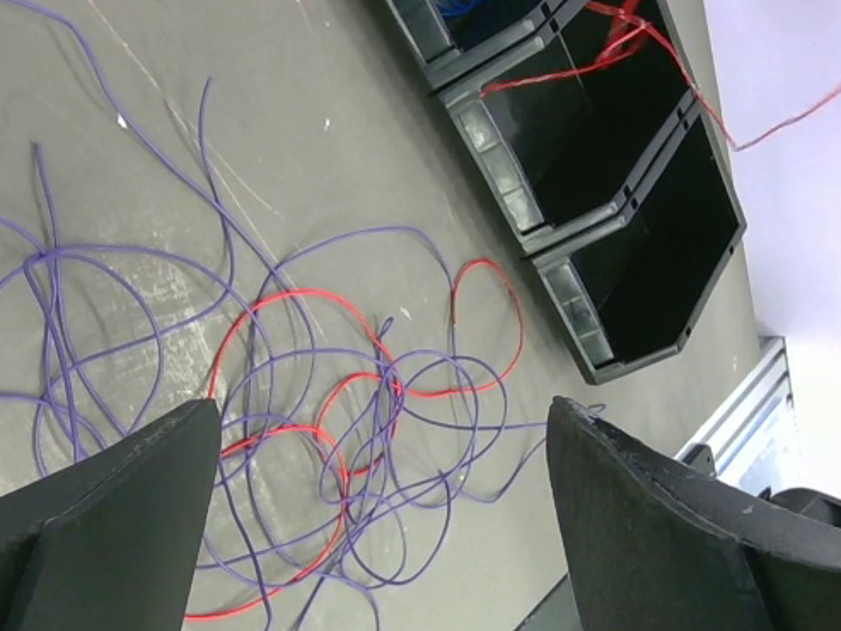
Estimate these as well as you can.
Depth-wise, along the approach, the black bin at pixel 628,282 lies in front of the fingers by 0.295 m.
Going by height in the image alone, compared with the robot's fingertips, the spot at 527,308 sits higher.
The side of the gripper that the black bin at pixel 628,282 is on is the right.
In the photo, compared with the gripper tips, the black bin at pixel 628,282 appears higher.
